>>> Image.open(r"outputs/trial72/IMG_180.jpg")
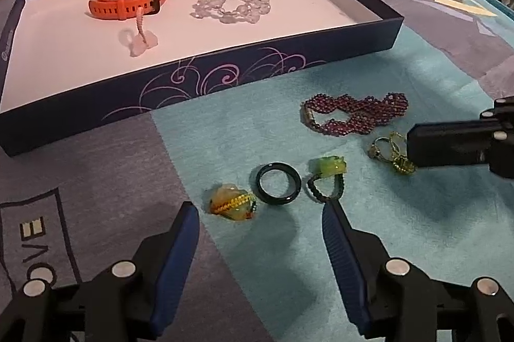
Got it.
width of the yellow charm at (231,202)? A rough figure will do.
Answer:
Around 2 cm
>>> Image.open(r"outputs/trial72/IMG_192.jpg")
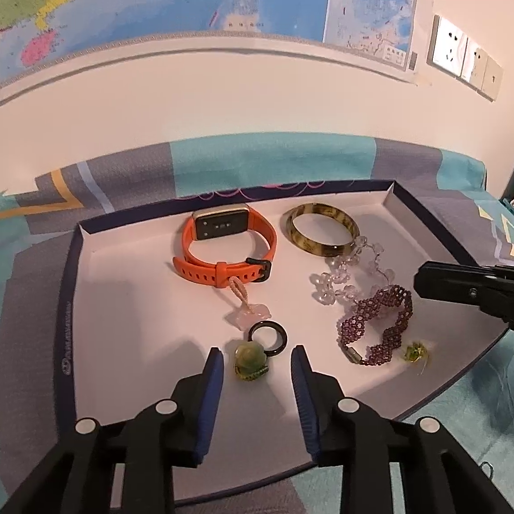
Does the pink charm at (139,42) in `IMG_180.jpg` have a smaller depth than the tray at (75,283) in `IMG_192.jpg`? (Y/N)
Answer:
N
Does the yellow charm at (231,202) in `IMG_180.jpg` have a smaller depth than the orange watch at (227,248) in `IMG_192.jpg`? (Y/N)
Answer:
Y
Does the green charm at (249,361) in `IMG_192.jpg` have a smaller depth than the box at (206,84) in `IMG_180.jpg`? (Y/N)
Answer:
Y
